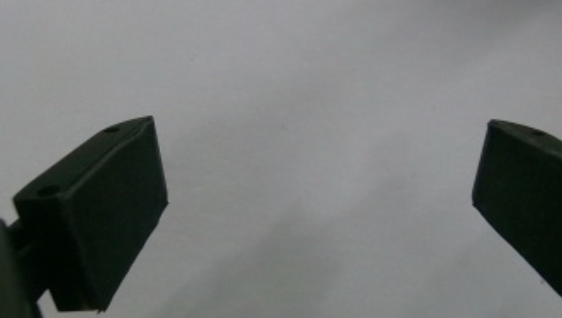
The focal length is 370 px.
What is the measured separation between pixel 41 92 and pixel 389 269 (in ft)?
0.578

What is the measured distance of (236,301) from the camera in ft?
0.415

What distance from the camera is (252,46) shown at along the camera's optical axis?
0.626ft

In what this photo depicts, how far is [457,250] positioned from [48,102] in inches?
7.45

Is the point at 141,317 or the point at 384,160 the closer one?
the point at 141,317

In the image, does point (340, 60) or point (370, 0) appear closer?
point (340, 60)

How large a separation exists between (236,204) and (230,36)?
0.315 feet

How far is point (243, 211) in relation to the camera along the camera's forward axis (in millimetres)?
144

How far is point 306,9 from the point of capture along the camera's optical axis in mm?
203

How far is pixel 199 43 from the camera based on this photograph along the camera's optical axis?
194mm

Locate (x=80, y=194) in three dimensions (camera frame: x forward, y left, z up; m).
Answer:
(0.067, 0.036, -0.006)

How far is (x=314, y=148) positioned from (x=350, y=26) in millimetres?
79

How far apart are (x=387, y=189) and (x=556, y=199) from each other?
7.7cm

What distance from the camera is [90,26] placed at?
0.204 m

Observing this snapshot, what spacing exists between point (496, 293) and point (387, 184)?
5.4cm

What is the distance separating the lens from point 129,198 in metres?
0.082

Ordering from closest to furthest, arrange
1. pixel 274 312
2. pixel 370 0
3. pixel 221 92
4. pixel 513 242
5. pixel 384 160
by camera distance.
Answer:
pixel 513 242 → pixel 274 312 → pixel 384 160 → pixel 221 92 → pixel 370 0

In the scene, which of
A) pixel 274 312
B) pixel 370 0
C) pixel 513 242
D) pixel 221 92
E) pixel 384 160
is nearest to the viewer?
pixel 513 242

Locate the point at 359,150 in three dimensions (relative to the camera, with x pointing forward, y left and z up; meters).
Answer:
(0.156, -0.033, 0.004)

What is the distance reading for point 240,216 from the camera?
14.3 cm

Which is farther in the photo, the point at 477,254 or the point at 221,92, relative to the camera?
the point at 221,92

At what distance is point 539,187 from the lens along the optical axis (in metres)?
0.074

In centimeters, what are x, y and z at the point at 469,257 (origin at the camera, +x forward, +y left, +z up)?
(12.9, -6.9, -3.6)
